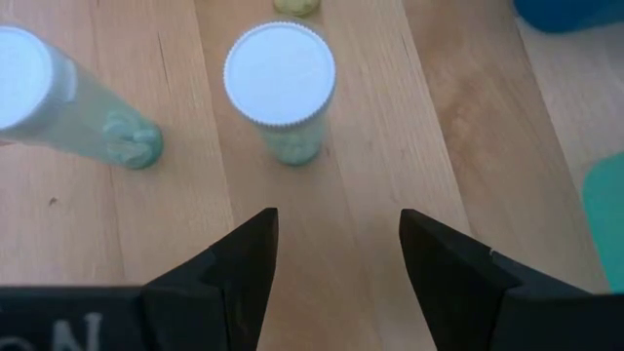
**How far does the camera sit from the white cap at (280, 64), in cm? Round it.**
roughly 7 centimeters

